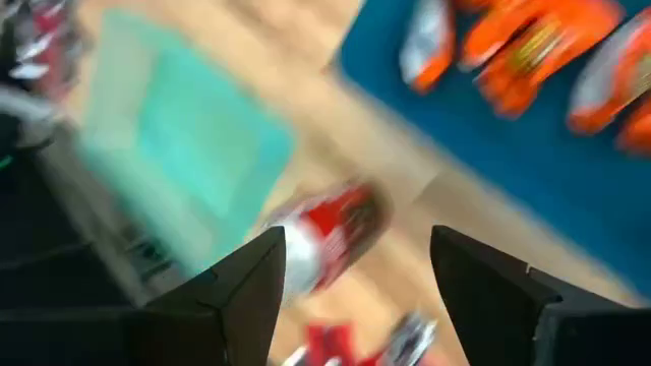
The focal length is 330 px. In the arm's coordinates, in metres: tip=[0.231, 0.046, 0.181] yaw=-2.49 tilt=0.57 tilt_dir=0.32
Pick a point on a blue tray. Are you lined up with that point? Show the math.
Blue tray: at (582, 183)
Spot straight below the gripper: (465, 170)
Offset right in the picture: about 0.078 m
Offset up in the picture: about -0.004 m
Picture right, in the arm's axes = (cos(yaw), sin(yaw)) = (cos(-2.49), sin(-2.49)) = (-0.795, -0.606)
Picture up, in the arm's axes = (-sin(yaw), cos(yaw)) = (0.606, -0.795)
Move = offset right * picture right + offset up * picture up = 0.078 * (-0.795, -0.606) + (-0.004) * (0.606, -0.795) = (-0.064, -0.044) m
Goal = tip + move = (0.231, 0.046) + (-0.064, -0.044) = (0.167, 0.002) m
Distance to move = sqrt((-0.064)^2 + (-0.044)^2) = 0.078 m
Lined up (within 0.02 m)? 0.078 >= 0.02, so no
